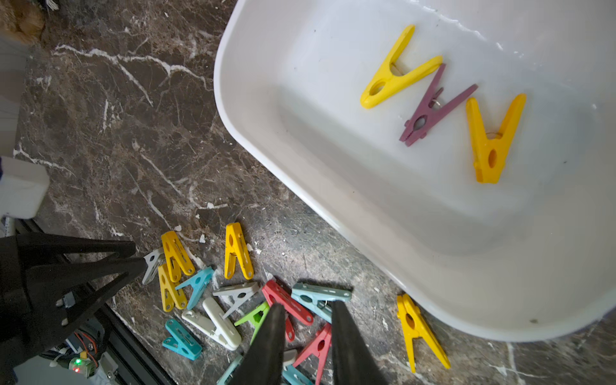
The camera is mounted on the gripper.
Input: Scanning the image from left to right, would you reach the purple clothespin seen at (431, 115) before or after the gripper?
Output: after
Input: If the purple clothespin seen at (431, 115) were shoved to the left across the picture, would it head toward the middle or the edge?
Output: the middle
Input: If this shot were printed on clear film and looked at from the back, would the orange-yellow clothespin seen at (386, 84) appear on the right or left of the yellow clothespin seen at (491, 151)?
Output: right
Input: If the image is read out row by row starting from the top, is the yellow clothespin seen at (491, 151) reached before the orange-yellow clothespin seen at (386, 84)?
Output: no
